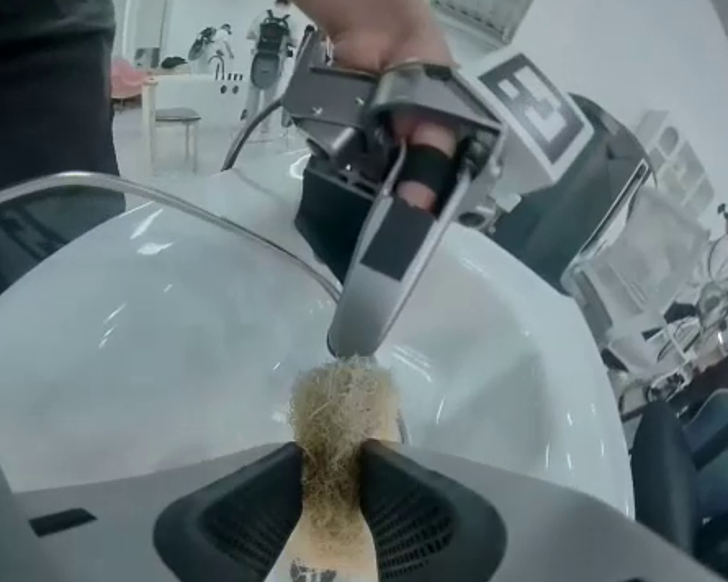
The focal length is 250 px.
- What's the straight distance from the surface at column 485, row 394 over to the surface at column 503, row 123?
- Approximately 20.6 cm
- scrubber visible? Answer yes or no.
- Yes
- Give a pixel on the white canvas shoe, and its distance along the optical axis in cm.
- Not in frame
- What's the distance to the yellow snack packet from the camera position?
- No yellow snack packet in view
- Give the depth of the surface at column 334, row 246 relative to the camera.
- Approximately 16.4 cm
